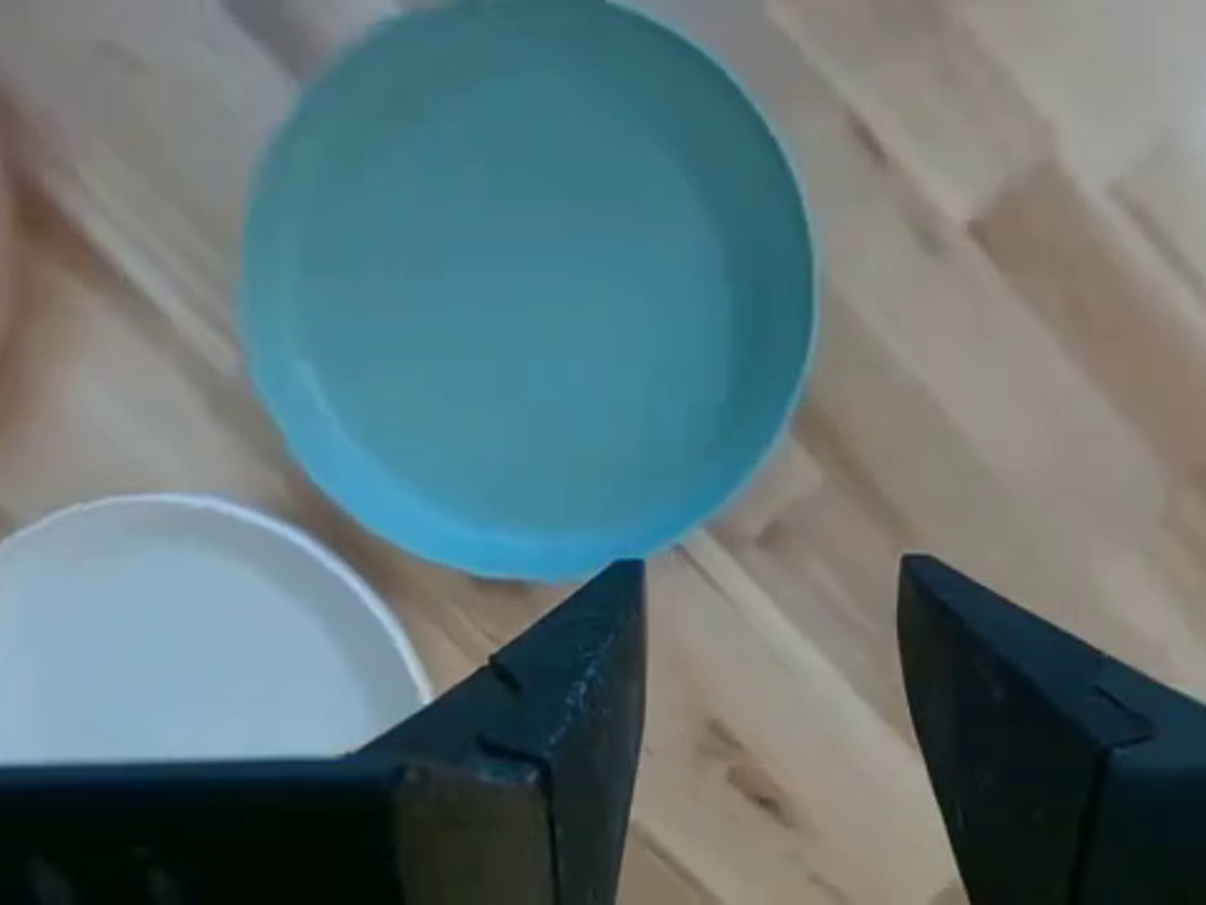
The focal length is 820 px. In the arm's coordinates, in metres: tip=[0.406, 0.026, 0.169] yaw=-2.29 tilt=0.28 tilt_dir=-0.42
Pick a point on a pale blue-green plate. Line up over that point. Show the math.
Pale blue-green plate: pixel (526, 292)
Spot straight below the gripper: (774, 462)
Gap right in the picture: about -0.084 m
Gap up in the picture: about 0.058 m
Picture right, in the arm's axes = (cos(yaw), sin(yaw)) = (cos(-2.29), sin(-2.29)) = (-0.659, -0.752)
Picture up, in the arm's axes = (-sin(yaw), cos(yaw)) = (0.752, -0.659)
Move = gap right * picture right + gap up * picture up = -0.084 * (-0.659, -0.752) + 0.058 * (0.752, -0.659) = (0.099, 0.025) m
Target = tip + move = (0.406, 0.026) + (0.099, 0.025) = (0.505, 0.051) m
Length of the move = sqrt(0.099^2 + 0.025^2) = 0.102 m
Lined up to begin with (within 0.02 m)? 0.102 >= 0.02, so no
